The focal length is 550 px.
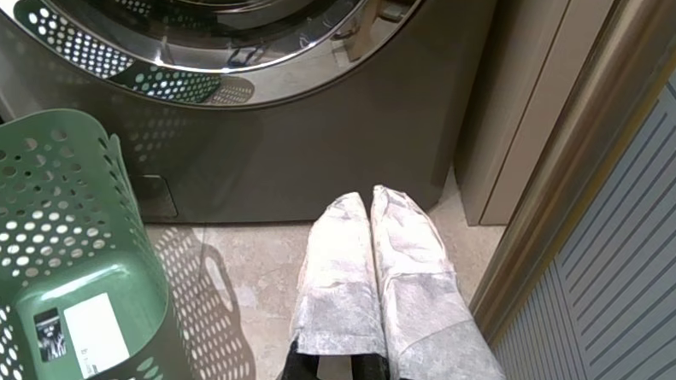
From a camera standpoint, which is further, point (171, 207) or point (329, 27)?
point (171, 207)

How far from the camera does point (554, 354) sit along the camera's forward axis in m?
0.446

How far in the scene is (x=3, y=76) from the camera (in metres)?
0.704

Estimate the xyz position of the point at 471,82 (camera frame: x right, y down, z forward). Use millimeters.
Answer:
(179, -144, 762)

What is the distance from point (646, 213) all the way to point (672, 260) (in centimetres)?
3.4

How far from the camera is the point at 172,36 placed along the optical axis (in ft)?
2.121

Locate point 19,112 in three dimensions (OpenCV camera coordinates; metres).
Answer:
(-0.439, -0.107, 0.751)

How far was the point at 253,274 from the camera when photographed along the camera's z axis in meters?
0.900

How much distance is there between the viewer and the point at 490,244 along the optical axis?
0.934m

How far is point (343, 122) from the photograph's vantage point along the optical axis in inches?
30.28

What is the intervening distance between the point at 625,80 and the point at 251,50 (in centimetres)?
45.0

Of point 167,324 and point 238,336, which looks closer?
point 167,324

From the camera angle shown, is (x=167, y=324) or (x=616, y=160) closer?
(x=616, y=160)

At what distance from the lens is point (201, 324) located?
2.774ft

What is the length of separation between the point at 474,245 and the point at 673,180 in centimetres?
64.7

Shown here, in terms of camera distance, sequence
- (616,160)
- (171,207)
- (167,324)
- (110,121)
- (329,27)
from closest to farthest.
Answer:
(616,160)
(167,324)
(329,27)
(110,121)
(171,207)

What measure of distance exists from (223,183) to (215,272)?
15.6 cm

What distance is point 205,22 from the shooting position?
0.641 meters

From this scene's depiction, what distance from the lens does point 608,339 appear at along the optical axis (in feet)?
1.198

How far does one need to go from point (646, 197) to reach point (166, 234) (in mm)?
781

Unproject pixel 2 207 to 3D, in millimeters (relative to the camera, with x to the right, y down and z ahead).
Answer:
(-468, 24, 753)

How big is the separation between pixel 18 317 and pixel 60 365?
0.361 ft

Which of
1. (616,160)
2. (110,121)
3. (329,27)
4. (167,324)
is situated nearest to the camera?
(616,160)
